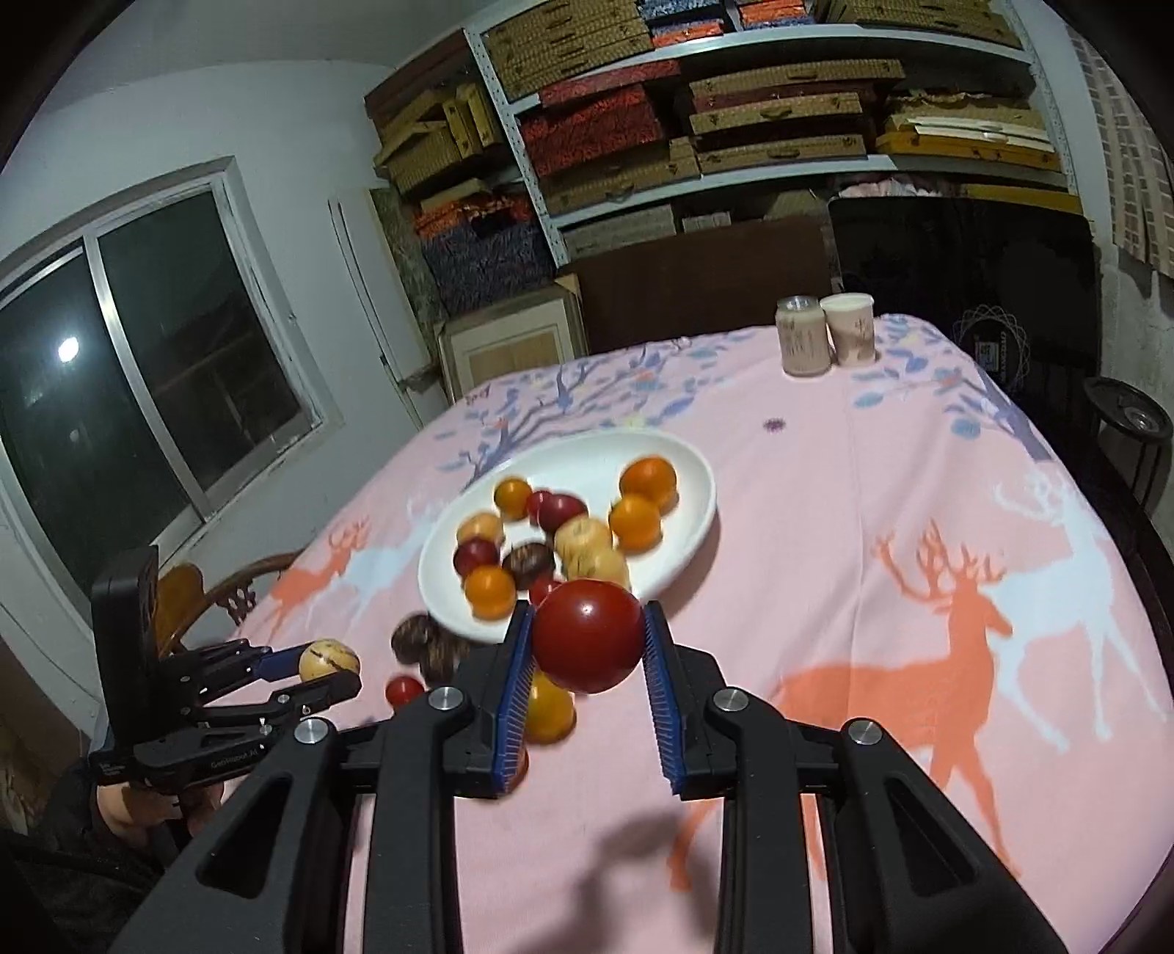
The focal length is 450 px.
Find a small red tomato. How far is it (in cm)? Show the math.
Location: (478, 551)
Edges: (453, 564), (496, 546)
Apparent span = √((496 − 453)² + (564 − 546)²) = 47 px
True span ≈ 3.8 cm
Distance from the camera = focal length × true span ÷ apparent span = 450 × 3.8 ÷ 47 = 36.4 cm
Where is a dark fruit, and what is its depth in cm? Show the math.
Location: (532, 561)
Edges: (511, 574), (551, 550)
Apparent span = √((551 − 511)² + (574 − 550)²) = 47 px
True span ≈ 3.6 cm
Distance from the camera = focal length × true span ÷ apparent span = 450 × 3.6 ÷ 47 = 34.5 cm
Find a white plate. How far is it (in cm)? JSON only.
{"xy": [585, 465], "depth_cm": 46.2}
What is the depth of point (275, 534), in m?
1.20
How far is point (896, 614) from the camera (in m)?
0.22
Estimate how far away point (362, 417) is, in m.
1.51
